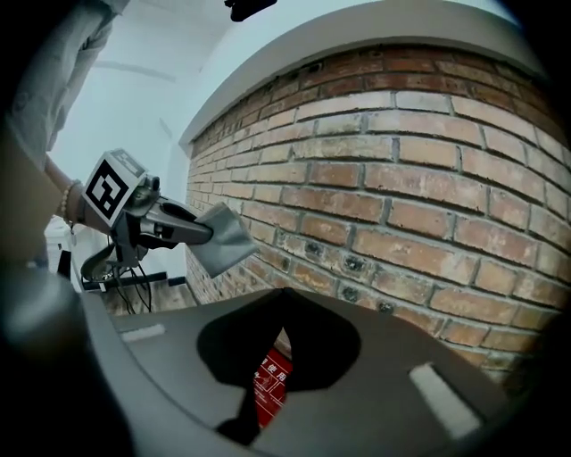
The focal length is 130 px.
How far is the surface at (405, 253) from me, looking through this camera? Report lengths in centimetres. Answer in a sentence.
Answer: The surface at (405, 253) sits 18.5 cm from the camera.
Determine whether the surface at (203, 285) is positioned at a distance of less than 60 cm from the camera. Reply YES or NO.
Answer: NO
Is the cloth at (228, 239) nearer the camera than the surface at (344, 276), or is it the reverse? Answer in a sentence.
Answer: Looking at the cloth at (228, 239) and the surface at (344, 276), what sits nearer the lens is the cloth at (228, 239).
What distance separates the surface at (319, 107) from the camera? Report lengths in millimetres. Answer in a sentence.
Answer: The camera sees the surface at (319, 107) at a depth of 271 mm.
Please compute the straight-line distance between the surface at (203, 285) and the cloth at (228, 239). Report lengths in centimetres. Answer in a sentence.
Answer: From the surface at (203, 285) to the cloth at (228, 239) it is 89.4 cm.
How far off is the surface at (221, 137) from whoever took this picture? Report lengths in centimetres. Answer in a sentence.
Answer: Seen from the camera, the surface at (221, 137) lies at a depth of 61.4 cm.
